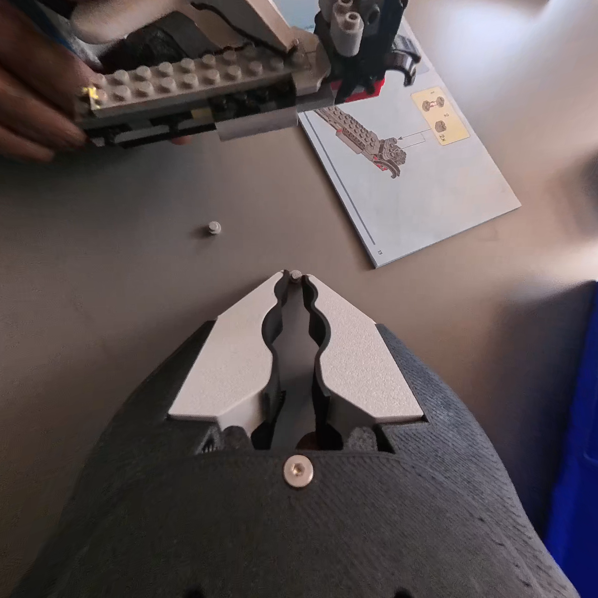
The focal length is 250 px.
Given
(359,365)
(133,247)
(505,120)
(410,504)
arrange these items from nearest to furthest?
(410,504), (359,365), (133,247), (505,120)

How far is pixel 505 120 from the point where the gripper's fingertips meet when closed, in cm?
21.8

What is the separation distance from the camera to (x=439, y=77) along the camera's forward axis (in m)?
0.203

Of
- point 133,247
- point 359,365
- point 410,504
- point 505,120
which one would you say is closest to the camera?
point 410,504

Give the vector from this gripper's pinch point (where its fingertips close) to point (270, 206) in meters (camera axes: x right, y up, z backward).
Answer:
(-0.017, 0.046, -0.012)

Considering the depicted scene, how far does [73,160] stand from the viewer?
156 millimetres

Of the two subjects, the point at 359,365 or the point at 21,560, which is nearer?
the point at 359,365

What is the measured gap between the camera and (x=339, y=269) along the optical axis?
0.528 feet

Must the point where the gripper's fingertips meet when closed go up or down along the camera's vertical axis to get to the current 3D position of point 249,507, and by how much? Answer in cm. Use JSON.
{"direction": "down", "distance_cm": 5.2}

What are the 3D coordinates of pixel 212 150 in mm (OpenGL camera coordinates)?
(-58, 100, -169)

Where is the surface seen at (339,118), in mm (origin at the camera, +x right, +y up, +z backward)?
(29, 132, -183)

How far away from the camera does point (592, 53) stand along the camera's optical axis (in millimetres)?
232

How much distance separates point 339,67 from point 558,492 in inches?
9.23

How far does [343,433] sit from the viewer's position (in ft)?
0.242

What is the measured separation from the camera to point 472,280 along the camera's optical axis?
16.9cm

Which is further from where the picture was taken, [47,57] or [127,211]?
[127,211]

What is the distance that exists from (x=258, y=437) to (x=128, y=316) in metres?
0.098

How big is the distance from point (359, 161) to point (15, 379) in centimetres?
23.8

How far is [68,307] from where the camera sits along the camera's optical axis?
5.44 inches

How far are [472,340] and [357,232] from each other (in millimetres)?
101

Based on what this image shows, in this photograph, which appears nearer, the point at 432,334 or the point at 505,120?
the point at 432,334

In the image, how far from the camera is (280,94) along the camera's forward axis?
0.318 ft

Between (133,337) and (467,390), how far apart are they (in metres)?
0.198

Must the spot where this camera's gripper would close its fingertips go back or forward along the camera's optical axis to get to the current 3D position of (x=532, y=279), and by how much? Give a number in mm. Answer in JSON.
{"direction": "forward", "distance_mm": 21}

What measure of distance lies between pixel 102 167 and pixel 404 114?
21.5 centimetres

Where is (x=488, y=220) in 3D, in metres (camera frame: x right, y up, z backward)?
(0.136, 0.056, -0.179)

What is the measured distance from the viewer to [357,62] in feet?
0.308
